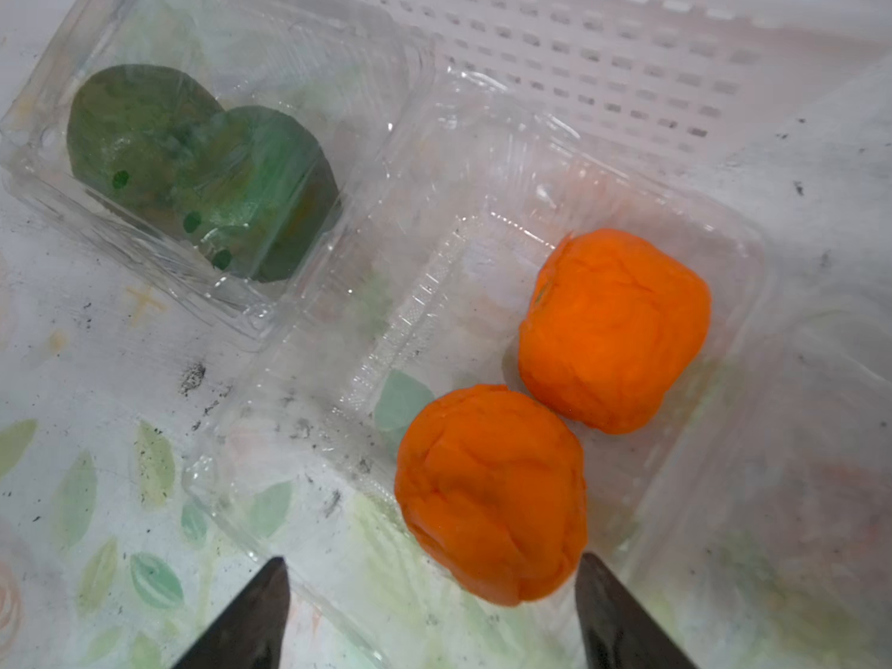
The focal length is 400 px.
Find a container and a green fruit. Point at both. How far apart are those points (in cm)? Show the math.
Container: pixel (286, 48), depth ~ 24.2 cm
Green fruit: pixel (135, 108), depth ~ 17.0 cm
Gap across the image ~ 8.2 cm
Depth gap = 24.2 - 17.0 = 7.2 cm
Straight-line distance = sqrt(gap across the image**2 + depth gap**2) = sqrt(8.2**2 + 7.2**2) = 10.9 cm
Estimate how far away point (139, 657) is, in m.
0.192
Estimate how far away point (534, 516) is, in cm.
12.3
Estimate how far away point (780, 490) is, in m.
0.152
